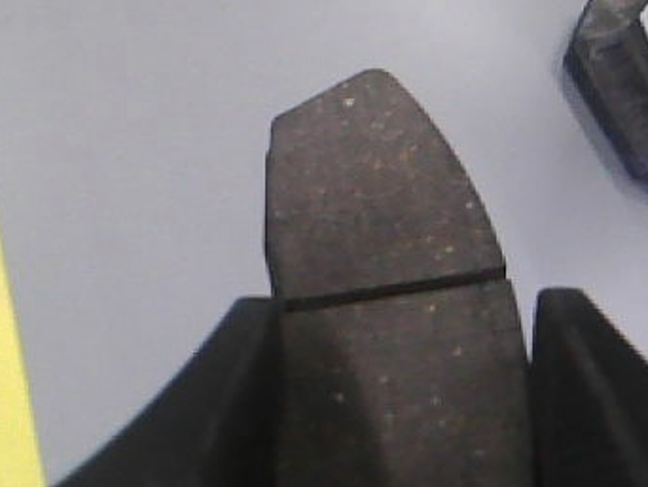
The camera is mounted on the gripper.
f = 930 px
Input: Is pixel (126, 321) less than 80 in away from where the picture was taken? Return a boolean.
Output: true
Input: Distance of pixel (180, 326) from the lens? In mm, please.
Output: 1124 mm
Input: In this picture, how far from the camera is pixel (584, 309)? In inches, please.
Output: 4.6 in
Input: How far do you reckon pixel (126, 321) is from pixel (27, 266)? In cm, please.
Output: 13.8 cm
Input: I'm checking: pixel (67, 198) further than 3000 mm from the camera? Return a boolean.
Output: false
